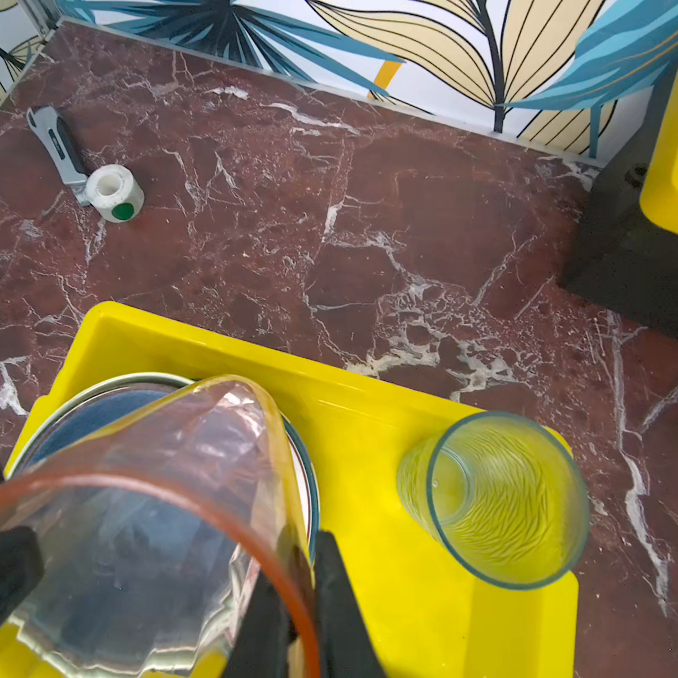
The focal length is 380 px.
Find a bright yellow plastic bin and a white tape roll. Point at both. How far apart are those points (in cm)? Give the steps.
Bright yellow plastic bin: at (446, 625), depth ≈ 30.6 cm
White tape roll: at (114, 194), depth ≈ 41.9 cm
Difference in the image plane ≈ 48.3 cm
Depth difference = 41.9 − 30.6 = 11.3 cm
Straight-line distance = √(difference in the image plane² + depth difference²) = √(48.3² + 11.3²) = 49.6 cm
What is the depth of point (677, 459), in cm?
33.9
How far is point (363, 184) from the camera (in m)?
0.440
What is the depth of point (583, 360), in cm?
36.9
